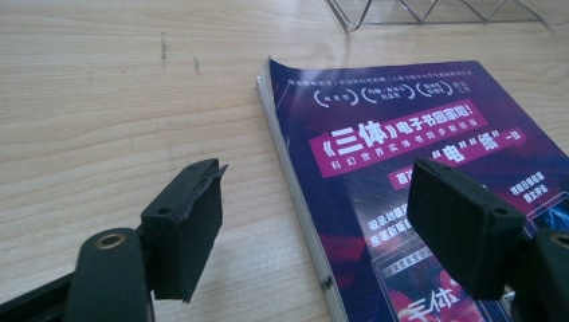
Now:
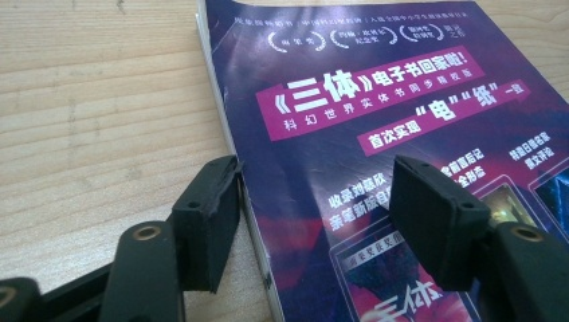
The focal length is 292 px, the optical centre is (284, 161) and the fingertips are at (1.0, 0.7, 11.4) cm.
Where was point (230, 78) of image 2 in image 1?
[289, 129]
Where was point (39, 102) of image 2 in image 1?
[147, 145]
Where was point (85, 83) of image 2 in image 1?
[177, 131]
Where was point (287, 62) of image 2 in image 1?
[330, 115]
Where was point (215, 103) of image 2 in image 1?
[275, 147]
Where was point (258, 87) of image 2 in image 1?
[310, 136]
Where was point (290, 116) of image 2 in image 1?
[335, 158]
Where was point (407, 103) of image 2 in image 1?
[425, 148]
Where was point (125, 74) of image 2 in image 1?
[205, 123]
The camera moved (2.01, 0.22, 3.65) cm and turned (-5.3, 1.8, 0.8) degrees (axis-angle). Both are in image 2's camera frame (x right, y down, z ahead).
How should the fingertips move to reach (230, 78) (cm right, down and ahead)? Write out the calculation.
Match in image 1: (289, 129)
Lens distortion: small
Without the rotation = (289, 129) rotated by (5.3, -1.8, -0.8) degrees = (279, 101)
Parallax in x = 279 - 230 = 49 px
Pixels from centre = 279 - 284 = -5 px
Depth = (focal length * move right - pixels from centre * move ahead) / parallax = (292 * 2.01 - (-5) * 3.65) / 49 = (586.92 - (-18.25)) / 49 = 605.17 / 49 = 12.4 cm
Right of the camera = (x - centre x) * depth / focal length = (230 - 284) * 12.4 / 292 = -2.3 cm
Down from the camera = (y - centre y) * depth / focal length = (78 - 161) * 12.4 / 292 = -3.5 cm
Offset = (right, down, depth) - fingertips = (-2.3, -3.5, 12.4) - (1.0, 0.7, 11.4) = (-3.3, -4.2, 1.0) cm
Would closing now pinch that exact spot? no
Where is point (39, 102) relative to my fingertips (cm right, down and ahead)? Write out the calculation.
Match in image 1: (147, 145)
Lens distortion: small
Without the rotation = (147, 145) rotated by (5.3, -1.8, -0.8) degrees = (134, 119)
Parallax in x = 134 - 39 = 95 px
Pixels from centre = 134 - 284 = -150 px
Depth = (focal length * move right - pixels from centre * move ahead) / parallax = (292 * 2.01 - (-150) * 3.65) / 95 = (586.92 - (-547.5)) / 95 = 1134.42 / 95 = 11.9 cm
Right of the camera = (x - centre x) * depth / focal length = (39 - 284) * 11.9 / 292 = -10.0 cm
Down from the camera = (y - centre y) * depth / focal length = (102 - 161) * 11.9 / 292 = -2.4 cm
Offset = (right, down, depth) - fingertips = (-10.0, -2.4, 11.9) - (1.0, 0.7, 11.4) = (-11.0, -3.1, 0.5) cm
Would closing now pinch that exact spot? no
